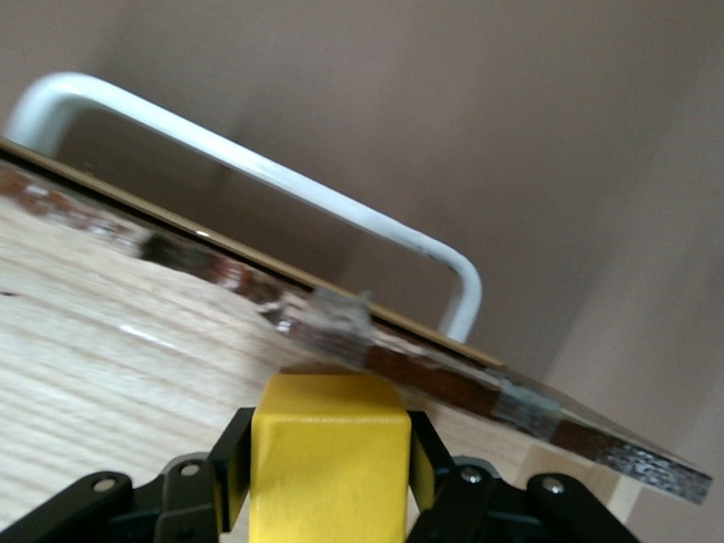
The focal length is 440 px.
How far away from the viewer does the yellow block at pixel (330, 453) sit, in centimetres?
15 centimetres
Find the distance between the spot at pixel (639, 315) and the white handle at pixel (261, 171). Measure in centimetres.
29 centimetres
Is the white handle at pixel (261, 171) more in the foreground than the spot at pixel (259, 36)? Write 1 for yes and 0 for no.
1
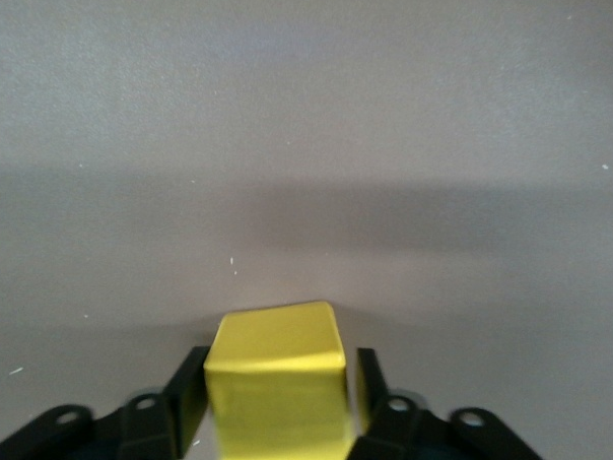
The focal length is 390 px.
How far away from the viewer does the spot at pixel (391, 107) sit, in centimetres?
16 centimetres
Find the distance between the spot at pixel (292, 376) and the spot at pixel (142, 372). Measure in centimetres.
9 centimetres
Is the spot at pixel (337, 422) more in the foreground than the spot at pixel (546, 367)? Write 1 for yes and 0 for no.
1
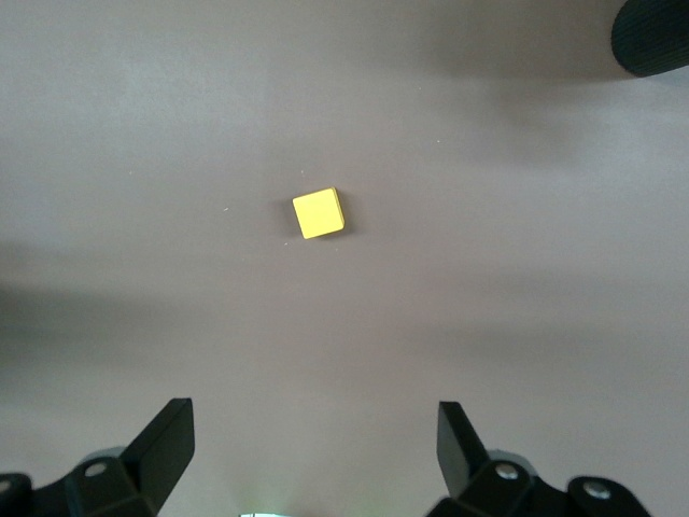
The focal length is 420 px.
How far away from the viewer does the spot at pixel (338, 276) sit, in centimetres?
56 centimetres
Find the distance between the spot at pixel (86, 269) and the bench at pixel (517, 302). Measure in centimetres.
59 centimetres
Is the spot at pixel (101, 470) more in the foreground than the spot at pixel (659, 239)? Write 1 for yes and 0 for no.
1
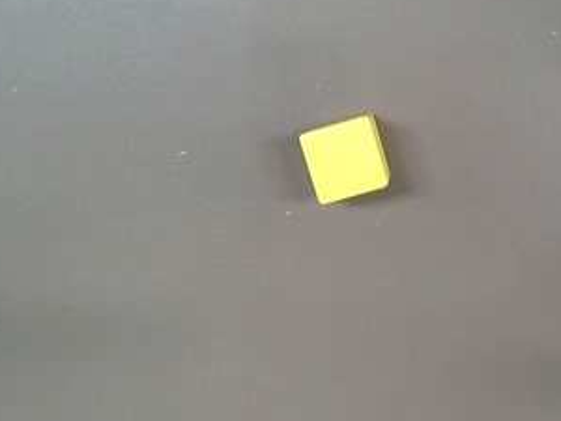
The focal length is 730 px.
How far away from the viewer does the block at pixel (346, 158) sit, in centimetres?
49 centimetres
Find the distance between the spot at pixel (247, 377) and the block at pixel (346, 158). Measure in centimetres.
21 centimetres
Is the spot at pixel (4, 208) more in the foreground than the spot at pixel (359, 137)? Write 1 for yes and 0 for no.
0
